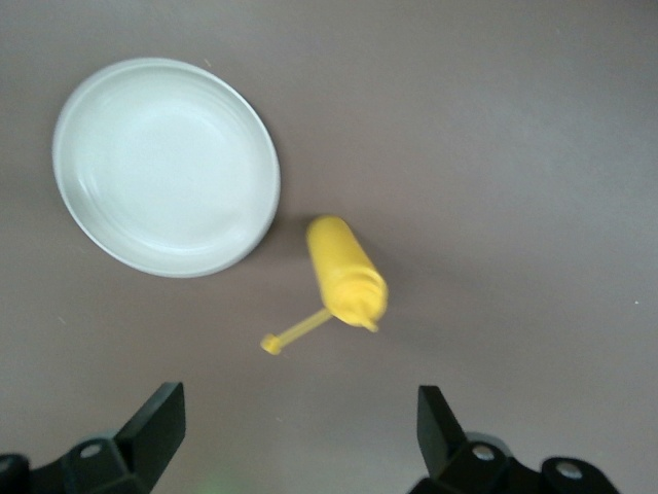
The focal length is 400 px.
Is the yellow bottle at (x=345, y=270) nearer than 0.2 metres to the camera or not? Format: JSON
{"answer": false}
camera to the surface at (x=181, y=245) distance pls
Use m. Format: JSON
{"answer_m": 0.406}
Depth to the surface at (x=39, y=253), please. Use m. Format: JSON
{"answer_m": 0.402}
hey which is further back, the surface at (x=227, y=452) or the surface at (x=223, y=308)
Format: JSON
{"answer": "surface at (x=227, y=452)"}
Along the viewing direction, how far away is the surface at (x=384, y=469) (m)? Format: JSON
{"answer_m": 0.564}
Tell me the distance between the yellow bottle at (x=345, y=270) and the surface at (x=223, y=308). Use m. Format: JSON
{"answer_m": 0.200}
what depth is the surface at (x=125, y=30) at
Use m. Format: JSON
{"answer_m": 0.344}
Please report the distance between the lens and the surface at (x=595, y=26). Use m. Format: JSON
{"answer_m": 0.387}
